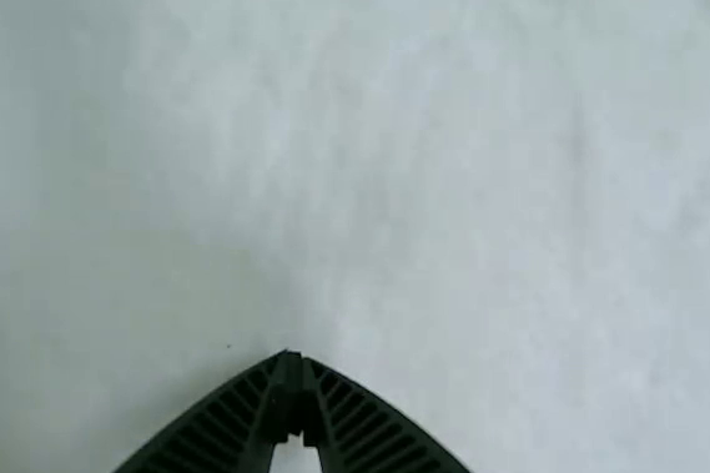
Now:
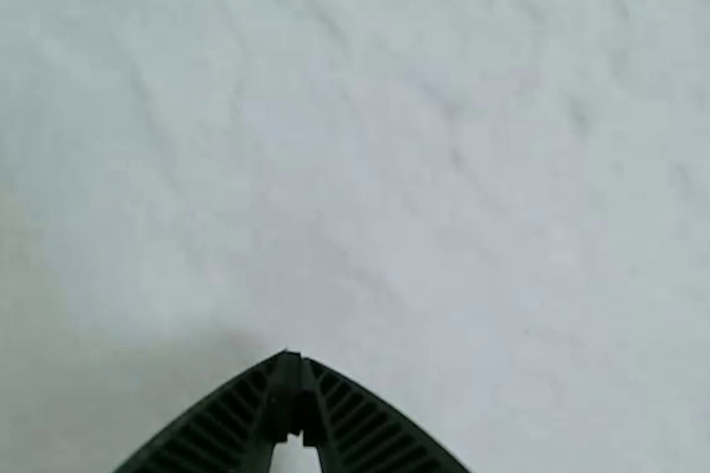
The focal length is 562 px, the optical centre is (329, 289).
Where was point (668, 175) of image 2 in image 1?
out of view
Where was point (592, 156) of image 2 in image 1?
out of view
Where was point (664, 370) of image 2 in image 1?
out of view
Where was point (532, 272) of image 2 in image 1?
out of view
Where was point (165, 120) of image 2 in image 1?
[587, 195]
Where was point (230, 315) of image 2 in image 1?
[587, 449]
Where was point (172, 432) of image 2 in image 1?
on the gripper
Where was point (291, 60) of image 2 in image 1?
out of view
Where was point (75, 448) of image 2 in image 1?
out of view
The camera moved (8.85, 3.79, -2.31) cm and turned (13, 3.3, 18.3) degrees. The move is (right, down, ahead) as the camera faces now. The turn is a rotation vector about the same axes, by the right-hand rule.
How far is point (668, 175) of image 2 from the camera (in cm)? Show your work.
In image 1: out of view, so can't triangulate
Depth by eye ≈ 14.2 cm
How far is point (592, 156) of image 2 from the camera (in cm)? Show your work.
In image 1: out of view, so can't triangulate
Depth by eye ≈ 14.4 cm
